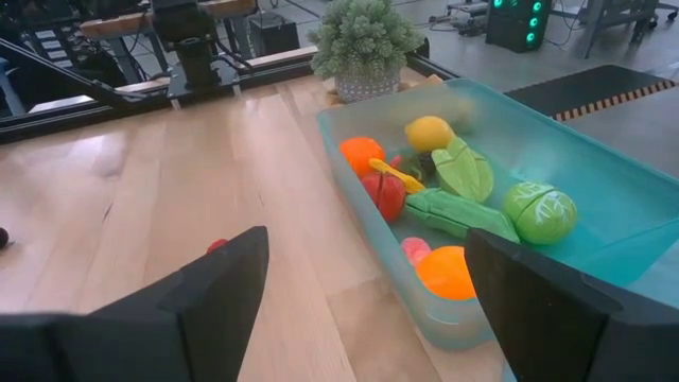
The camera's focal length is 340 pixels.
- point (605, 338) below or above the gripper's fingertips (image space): below
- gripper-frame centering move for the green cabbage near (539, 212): right 13.8 centimetres and down 4.9 centimetres
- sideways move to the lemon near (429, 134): right 8.6 centimetres
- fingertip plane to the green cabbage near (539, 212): 13.4 centimetres
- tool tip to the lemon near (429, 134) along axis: 27.0 centimetres
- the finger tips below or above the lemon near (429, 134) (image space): below
